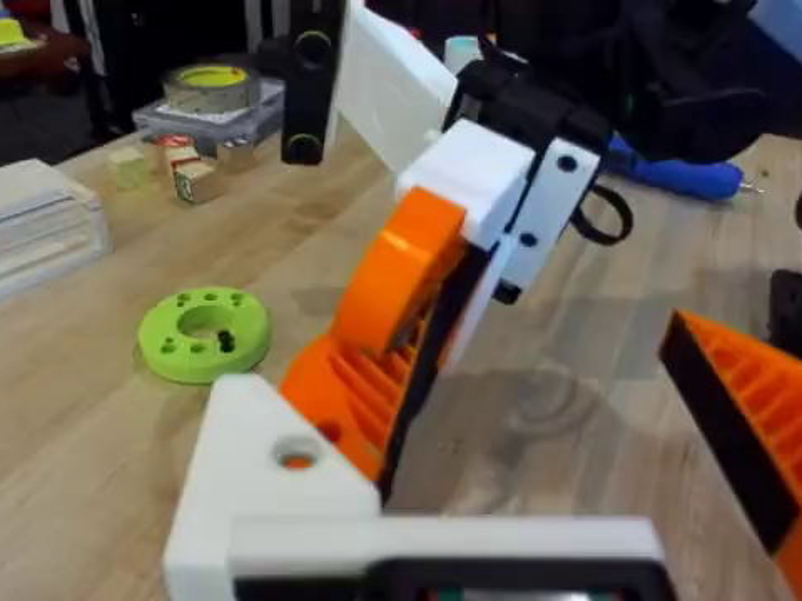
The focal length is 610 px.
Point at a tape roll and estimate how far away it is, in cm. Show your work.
Pixel: (214, 89)
Opposite edges: (164, 88), (259, 88)
Span in pixels = 259 - 164 = 95 px
Actual span ≈ 10.8 cm
Distance from the camera = focal length × actual span / span in pixels = 610 × 10.8 / 95 = 69.3 cm
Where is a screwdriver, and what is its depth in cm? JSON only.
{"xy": [709, 182], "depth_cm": 63.2}
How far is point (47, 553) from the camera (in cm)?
30.2
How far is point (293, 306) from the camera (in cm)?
47.3
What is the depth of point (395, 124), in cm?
29.6
